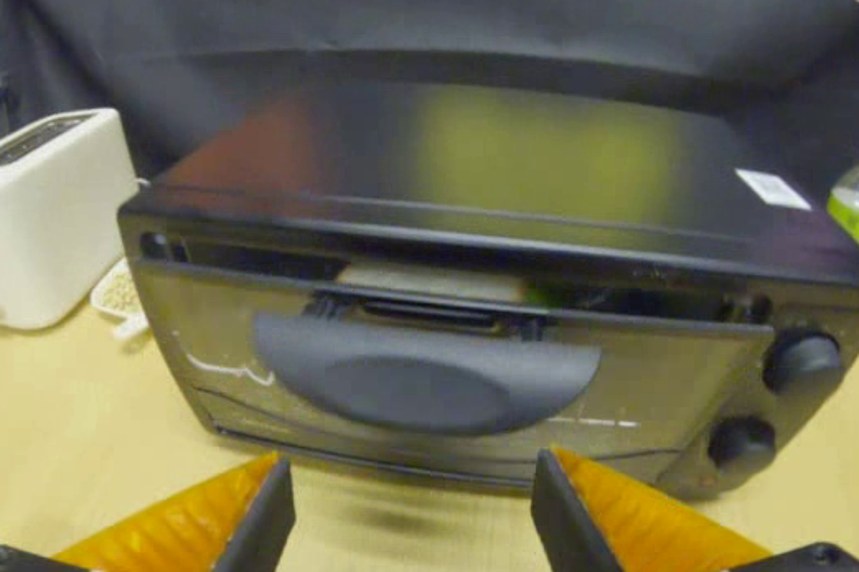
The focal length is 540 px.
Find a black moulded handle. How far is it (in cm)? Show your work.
Pixel: (437, 383)
Endpoints: (265, 363), (577, 397)
Size in pixels = sqrt((577 - 265)**2 + (397 - 363)**2) = 314 px
Physical size ~ 11.3 cm
Depth = focal length * physical size / size in pixels = 540 * 11.3 / 314 = 19.4 cm
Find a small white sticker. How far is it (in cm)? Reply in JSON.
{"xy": [767, 185], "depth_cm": 23.6}
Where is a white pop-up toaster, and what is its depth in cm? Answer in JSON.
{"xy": [27, 201], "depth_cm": 34.8}
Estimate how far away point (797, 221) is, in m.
0.201
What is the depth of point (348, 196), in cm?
20.6
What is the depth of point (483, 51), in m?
0.627
